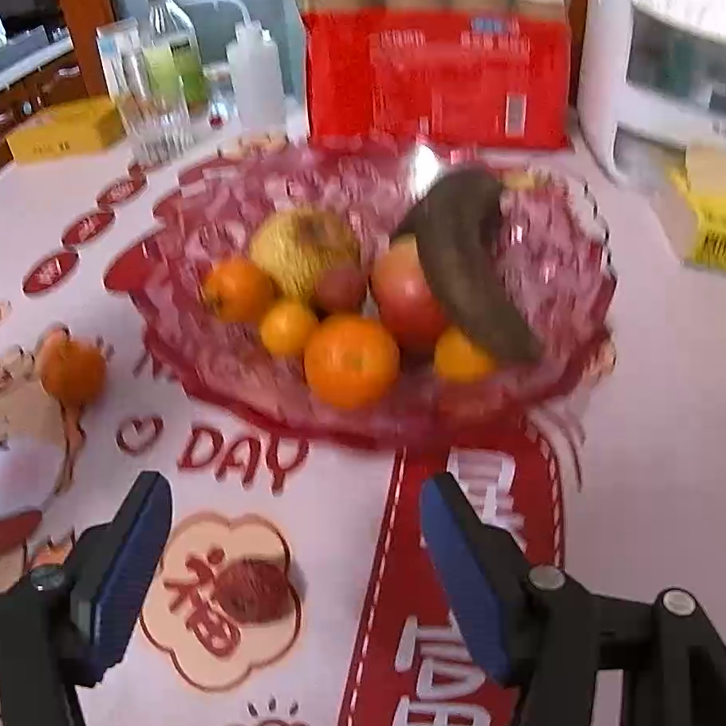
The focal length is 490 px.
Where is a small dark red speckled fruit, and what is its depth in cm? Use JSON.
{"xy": [251, 589], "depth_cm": 20.6}
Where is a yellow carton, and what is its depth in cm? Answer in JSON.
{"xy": [87, 124], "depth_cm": 54.4}
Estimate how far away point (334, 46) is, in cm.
39.5
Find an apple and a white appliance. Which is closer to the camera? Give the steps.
Apple: at (411, 312), depth ~ 25.4 cm
White appliance: at (668, 64), depth ~ 28.9 cm
Depths: 25.4 < 28.9
Answer: apple
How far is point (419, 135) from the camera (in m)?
0.451
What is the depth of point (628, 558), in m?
0.191
